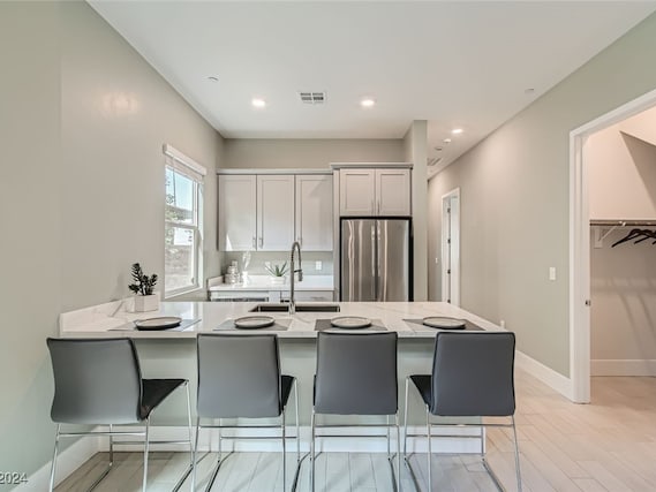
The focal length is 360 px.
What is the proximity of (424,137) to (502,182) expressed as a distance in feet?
3.82

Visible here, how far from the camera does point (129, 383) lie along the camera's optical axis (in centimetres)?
174

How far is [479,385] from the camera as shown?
177 cm

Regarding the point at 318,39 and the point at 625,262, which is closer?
the point at 318,39

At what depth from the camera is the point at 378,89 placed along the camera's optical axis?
10.9 feet

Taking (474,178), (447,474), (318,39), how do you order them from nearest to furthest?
(447,474), (318,39), (474,178)

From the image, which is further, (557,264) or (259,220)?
(259,220)

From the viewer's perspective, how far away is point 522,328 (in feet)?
12.9

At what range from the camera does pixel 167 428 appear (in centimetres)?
236

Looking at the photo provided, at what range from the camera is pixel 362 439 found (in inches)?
90.6

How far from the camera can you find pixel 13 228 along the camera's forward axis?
5.76 feet

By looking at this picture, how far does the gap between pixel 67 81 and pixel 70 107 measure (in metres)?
0.14

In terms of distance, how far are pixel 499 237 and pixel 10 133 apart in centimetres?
462

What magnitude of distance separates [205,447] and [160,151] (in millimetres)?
2378

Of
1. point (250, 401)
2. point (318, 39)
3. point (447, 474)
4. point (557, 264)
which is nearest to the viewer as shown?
point (250, 401)

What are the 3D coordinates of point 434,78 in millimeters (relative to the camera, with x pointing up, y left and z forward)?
(1461, -929, 3121)

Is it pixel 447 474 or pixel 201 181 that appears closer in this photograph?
pixel 447 474

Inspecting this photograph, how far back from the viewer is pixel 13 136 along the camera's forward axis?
176 centimetres

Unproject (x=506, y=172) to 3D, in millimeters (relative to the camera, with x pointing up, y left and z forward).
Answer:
(890, -2155, 4294)

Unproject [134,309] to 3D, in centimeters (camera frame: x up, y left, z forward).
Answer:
(-45, 136, 253)

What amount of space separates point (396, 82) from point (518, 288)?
262 centimetres

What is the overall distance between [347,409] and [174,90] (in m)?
3.16

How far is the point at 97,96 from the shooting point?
2304mm
